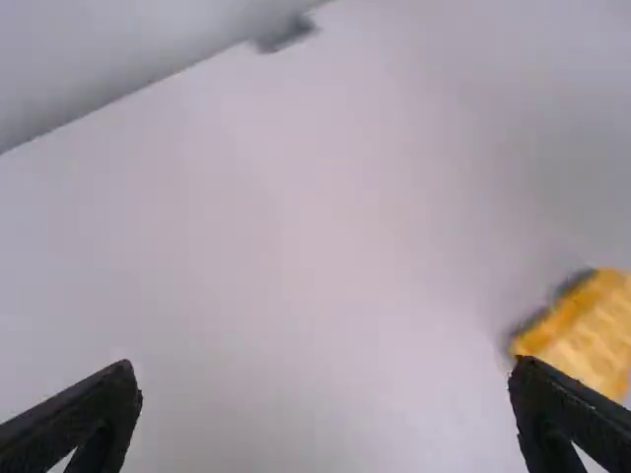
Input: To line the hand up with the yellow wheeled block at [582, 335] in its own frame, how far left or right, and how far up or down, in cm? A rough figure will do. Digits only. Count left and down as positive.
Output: [-15, 8]
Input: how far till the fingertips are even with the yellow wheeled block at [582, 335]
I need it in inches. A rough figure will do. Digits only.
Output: 4
